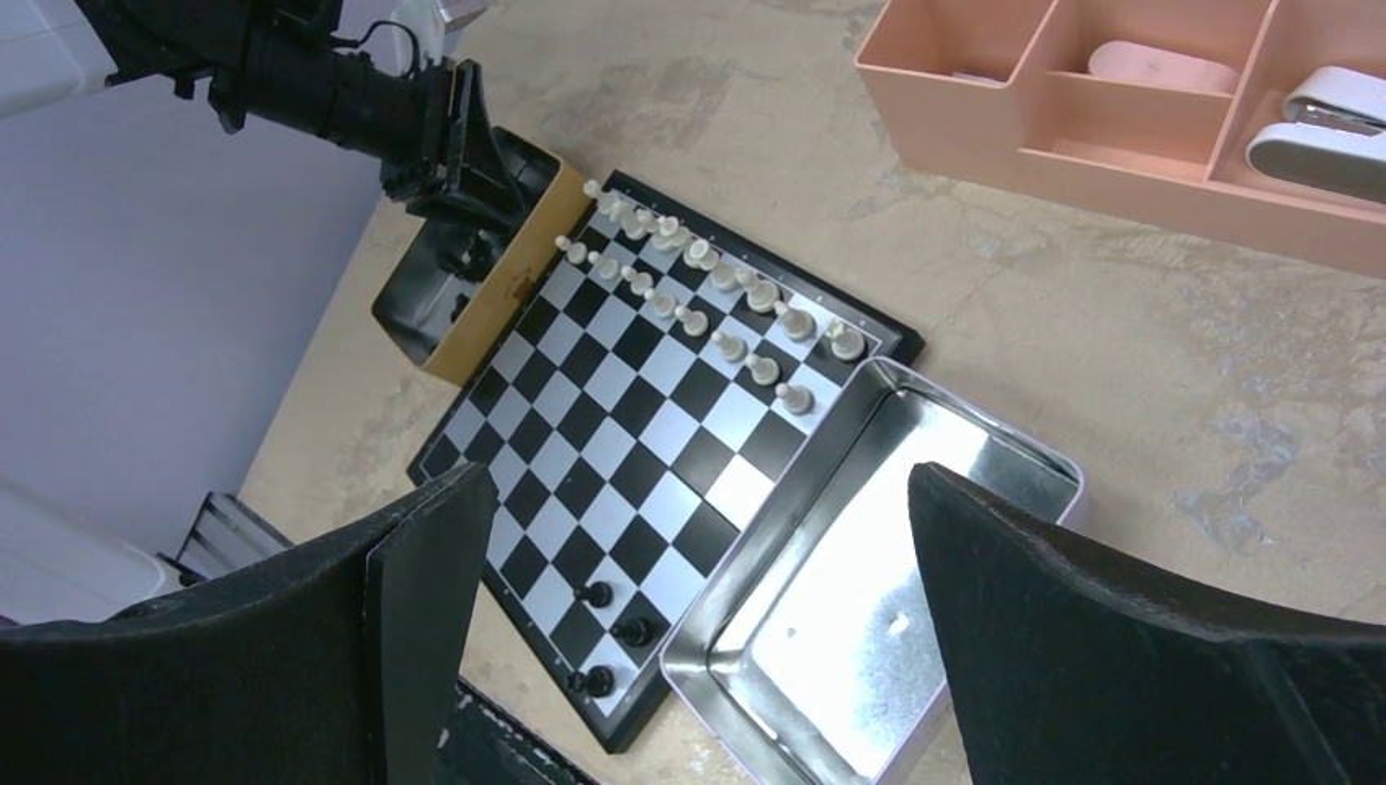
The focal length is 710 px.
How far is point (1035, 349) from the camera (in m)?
0.354
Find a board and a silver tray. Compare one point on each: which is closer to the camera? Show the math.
Board: pixel (633, 440), depth ~ 44.3 cm
Silver tray: pixel (801, 666), depth ~ 36.2 cm
Compare the depths: 36.2 < 44.3
Answer: silver tray
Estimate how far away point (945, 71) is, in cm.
40.6
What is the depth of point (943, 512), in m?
0.127
